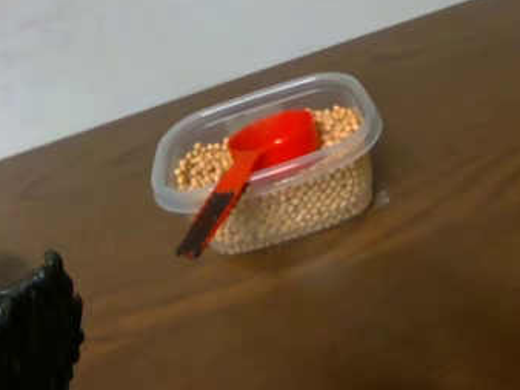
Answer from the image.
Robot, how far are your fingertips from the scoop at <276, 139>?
Around 24.5 cm.
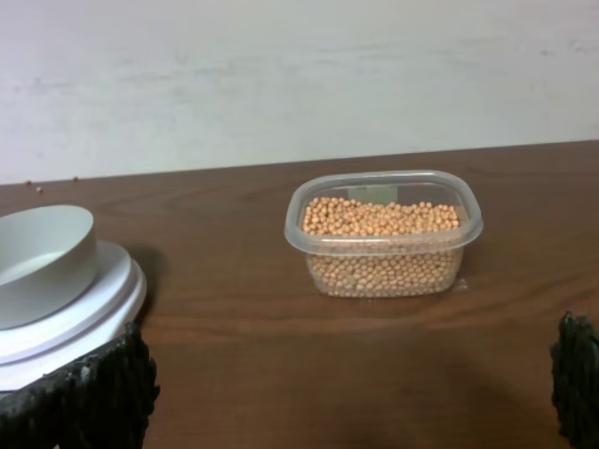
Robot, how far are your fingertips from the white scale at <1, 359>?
Around 31.7 cm.
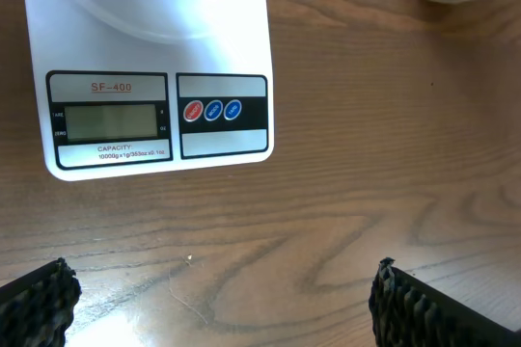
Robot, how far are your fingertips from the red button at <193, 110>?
Around 13.7 cm.
